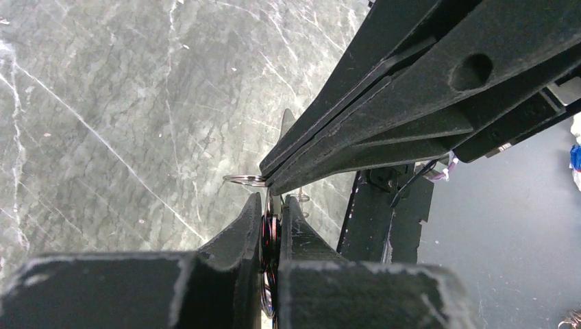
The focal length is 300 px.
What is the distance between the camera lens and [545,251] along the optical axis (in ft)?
1.65

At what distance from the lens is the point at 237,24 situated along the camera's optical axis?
1.394ft

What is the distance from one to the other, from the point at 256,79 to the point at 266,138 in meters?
0.09

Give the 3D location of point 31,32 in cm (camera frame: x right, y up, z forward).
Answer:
(-28.9, 14.9, 32.7)

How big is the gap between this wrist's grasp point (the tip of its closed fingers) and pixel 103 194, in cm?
24.4

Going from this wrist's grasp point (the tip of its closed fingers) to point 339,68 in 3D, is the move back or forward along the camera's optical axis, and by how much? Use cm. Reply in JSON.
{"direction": "back", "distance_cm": 5.5}

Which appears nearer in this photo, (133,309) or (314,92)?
(133,309)

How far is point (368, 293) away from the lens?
0.03 metres

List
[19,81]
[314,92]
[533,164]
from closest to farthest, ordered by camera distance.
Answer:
1. [19,81]
2. [314,92]
3. [533,164]

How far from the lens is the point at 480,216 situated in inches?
18.63

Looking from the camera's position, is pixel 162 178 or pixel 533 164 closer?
pixel 162 178

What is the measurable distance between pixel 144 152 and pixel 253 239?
28.8 centimetres

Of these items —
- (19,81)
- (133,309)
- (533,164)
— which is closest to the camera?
(133,309)

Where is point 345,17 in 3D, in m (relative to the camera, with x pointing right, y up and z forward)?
(0.096, 0.257, 0.507)

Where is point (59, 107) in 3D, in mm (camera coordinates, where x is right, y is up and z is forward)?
(-247, 64, 315)

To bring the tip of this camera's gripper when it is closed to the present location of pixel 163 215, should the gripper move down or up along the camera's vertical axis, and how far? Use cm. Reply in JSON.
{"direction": "down", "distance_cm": 3.6}

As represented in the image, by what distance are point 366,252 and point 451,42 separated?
1.150 feet

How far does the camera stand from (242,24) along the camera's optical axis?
1.406 ft

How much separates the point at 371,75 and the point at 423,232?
0.40 meters

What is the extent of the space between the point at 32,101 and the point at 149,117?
0.373 ft

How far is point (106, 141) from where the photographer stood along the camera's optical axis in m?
0.32

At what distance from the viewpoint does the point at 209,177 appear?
348mm

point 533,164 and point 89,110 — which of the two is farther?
point 533,164

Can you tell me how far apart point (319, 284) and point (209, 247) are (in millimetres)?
59

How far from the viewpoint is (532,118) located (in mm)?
95

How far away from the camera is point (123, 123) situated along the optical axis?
1.091ft

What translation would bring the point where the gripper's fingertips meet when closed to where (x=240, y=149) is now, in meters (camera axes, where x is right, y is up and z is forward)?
(-0.056, 0.038, 0.221)
